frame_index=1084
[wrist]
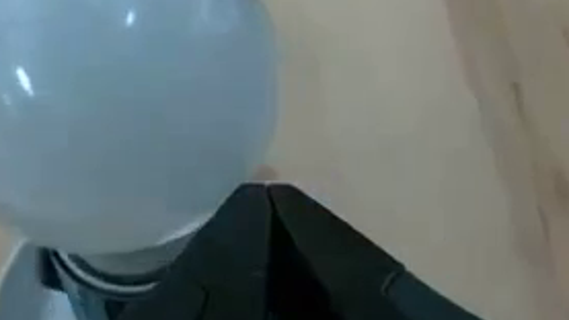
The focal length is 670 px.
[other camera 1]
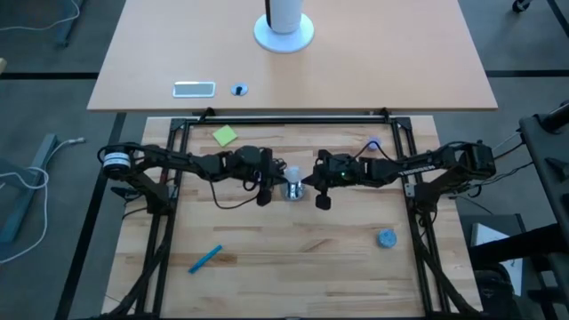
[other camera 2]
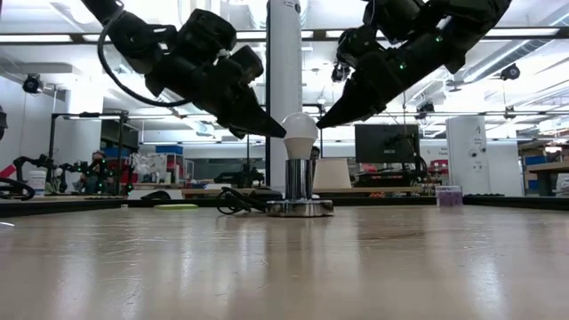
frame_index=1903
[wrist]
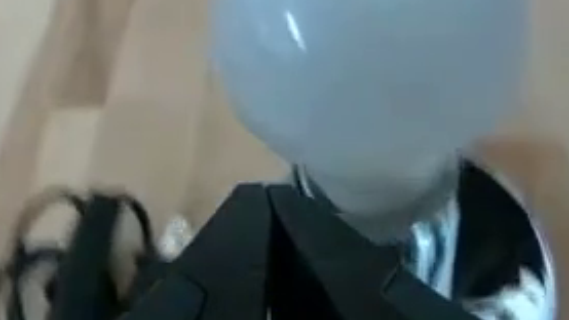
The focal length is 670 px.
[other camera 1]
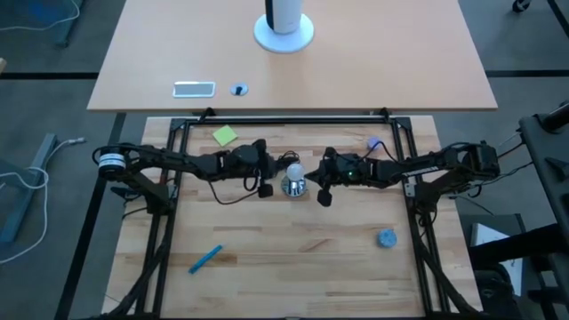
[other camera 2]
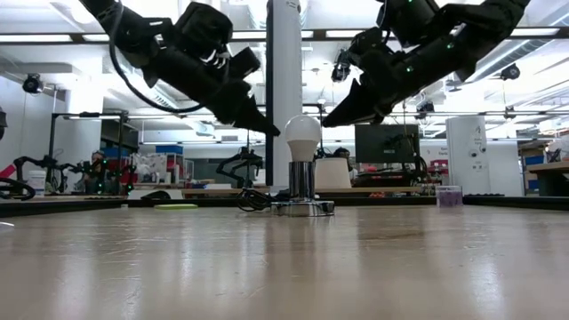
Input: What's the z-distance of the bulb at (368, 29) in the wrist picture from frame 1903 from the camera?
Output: 11.9 cm
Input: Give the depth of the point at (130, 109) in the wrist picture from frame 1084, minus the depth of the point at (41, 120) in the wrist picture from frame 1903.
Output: -19.5 cm
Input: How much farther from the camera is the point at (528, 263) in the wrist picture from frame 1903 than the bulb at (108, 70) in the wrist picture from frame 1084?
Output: 12.4 cm
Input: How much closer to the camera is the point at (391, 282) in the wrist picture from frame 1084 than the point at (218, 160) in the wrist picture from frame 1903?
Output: 19.0 cm
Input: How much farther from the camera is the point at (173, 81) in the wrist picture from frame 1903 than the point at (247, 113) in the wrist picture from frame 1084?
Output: 18.0 cm
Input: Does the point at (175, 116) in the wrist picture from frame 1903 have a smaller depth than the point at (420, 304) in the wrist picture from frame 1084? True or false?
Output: false
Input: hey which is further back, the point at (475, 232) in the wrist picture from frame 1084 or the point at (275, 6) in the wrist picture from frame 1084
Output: the point at (275, 6) in the wrist picture from frame 1084
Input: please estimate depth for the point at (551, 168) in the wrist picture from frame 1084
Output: 26.7 cm
